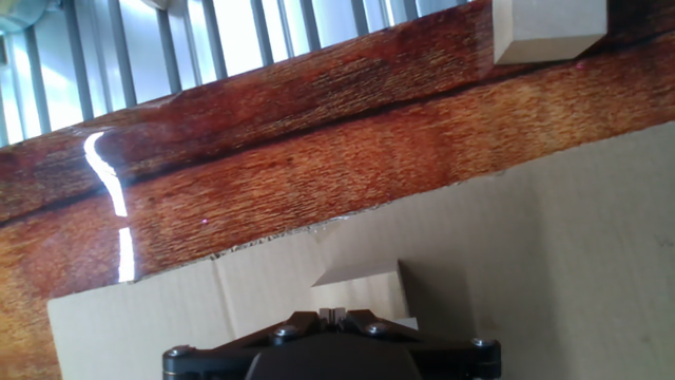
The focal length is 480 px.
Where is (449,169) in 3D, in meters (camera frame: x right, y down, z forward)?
(0.084, -0.013, 0.369)

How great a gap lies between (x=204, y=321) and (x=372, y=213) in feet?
0.523

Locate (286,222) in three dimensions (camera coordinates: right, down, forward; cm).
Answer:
(-4.4, 2.9, 38.2)

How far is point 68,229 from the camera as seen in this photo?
1.313 feet

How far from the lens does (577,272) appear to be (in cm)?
35.1

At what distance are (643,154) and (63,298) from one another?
1.535 feet

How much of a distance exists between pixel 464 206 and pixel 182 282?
0.231 meters

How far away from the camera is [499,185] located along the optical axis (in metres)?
0.361

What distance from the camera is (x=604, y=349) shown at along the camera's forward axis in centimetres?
34.7

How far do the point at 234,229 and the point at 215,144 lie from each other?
0.071 meters

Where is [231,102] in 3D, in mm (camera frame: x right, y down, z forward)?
(-89, -67, 389)

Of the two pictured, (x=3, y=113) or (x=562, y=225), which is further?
(x=3, y=113)

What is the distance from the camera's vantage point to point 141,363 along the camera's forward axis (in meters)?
0.384

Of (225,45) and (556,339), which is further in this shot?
(225,45)

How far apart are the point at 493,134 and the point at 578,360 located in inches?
6.95

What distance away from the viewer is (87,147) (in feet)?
1.314

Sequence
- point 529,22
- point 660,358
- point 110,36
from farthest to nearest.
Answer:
point 110,36
point 660,358
point 529,22

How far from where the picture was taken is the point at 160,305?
1.263ft

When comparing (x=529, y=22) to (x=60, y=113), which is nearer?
(x=529, y=22)

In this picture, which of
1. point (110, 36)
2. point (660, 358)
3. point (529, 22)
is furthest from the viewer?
point (110, 36)

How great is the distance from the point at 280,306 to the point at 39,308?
0.208 m

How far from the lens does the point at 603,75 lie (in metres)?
0.359

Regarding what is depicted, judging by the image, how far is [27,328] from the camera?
40.2 centimetres
